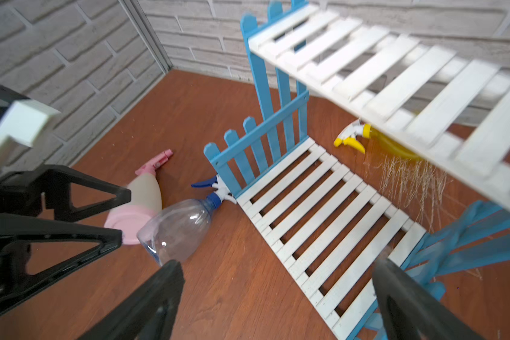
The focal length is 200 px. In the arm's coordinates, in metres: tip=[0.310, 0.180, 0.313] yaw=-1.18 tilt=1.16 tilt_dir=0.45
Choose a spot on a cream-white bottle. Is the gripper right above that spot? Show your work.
Cream-white bottle: at (144, 194)
Going straight down, the gripper lands at: (304, 317)
Offset right in the picture ≈ -0.311 m
Offset up in the picture ≈ 0.184 m
Picture right, in the arm's axes = (cos(yaw), sin(yaw)) = (cos(-1.18), sin(-1.18)) = (0.381, -0.925)
Picture up, in the arm's axes = (-sin(yaw), cos(yaw)) = (0.925, 0.381)
Move = offset right × picture right + offset up × picture up = -0.311 × (0.381, -0.925) + 0.184 × (0.925, 0.381) = (0.052, 0.358) m
Target = tip + move = (0.310, 0.180) + (0.052, 0.358) = (0.362, 0.538) m
Length of the move = √(0.052² + 0.358²) = 0.362 m
Lined up (within 0.02 m)? 0.362 ≥ 0.02, so no
